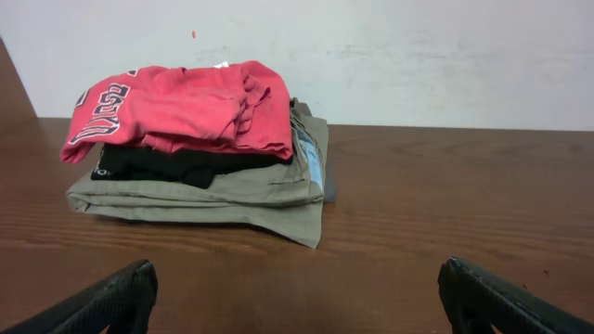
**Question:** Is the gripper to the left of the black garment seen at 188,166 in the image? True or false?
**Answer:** False.

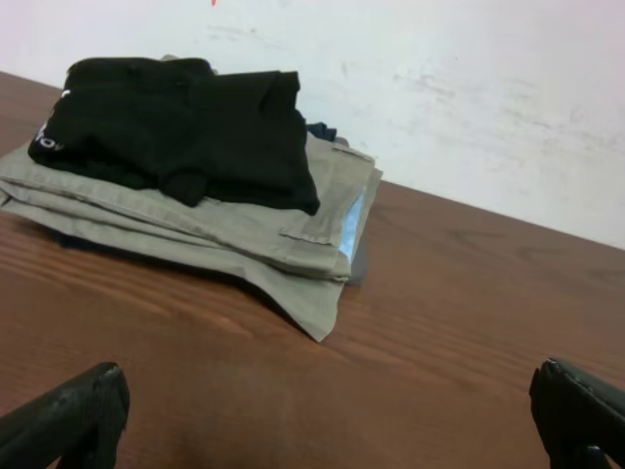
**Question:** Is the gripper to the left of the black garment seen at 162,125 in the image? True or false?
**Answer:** False.

